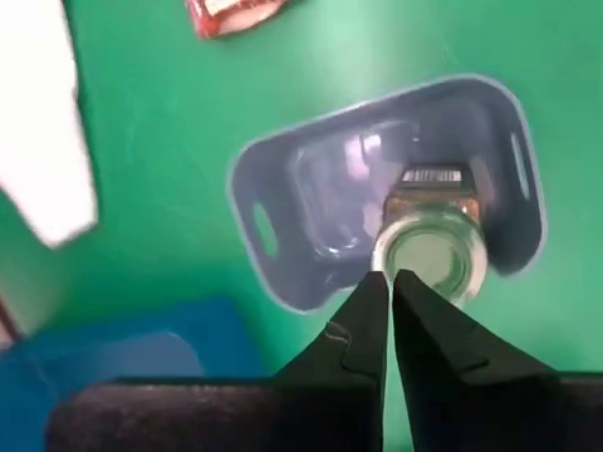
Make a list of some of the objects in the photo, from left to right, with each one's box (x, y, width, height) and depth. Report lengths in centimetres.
gray plastic bin: [229, 75, 317, 236]; 27.5 cm
glass jar: [372, 166, 115, 140]; 14.2 cm

